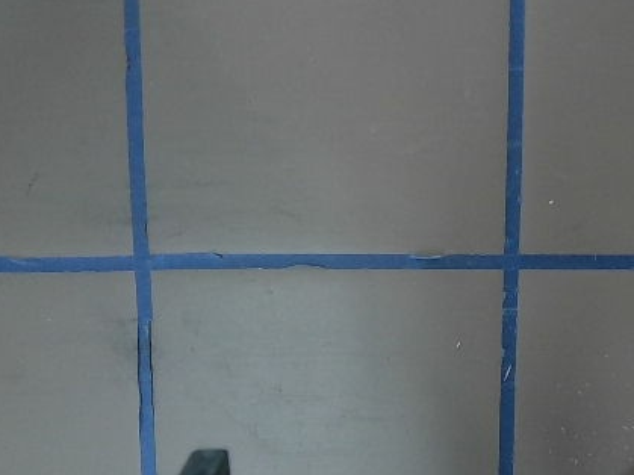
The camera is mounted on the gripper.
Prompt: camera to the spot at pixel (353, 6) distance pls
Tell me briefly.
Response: The spot at pixel (353, 6) has a depth from the camera of 448 millimetres.

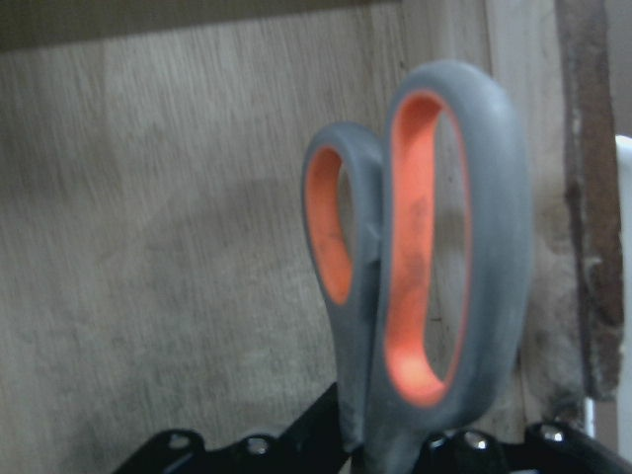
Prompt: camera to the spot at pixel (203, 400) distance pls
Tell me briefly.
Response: The spot at pixel (203, 400) has a depth from the camera of 164 millimetres.

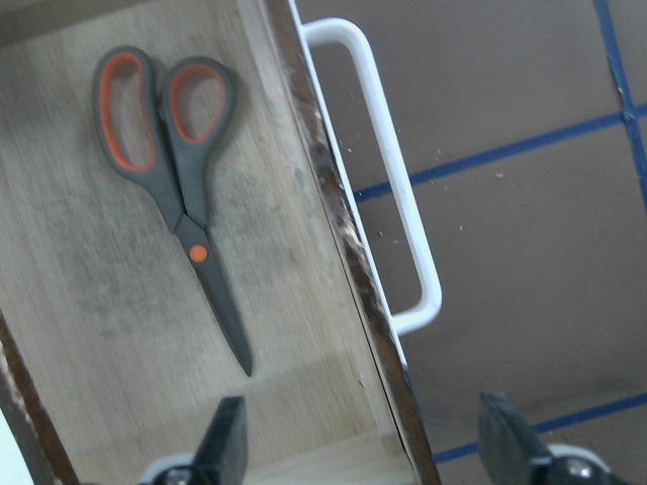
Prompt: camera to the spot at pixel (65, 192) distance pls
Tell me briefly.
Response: The spot at pixel (65, 192) has a depth from the camera of 267 millimetres.

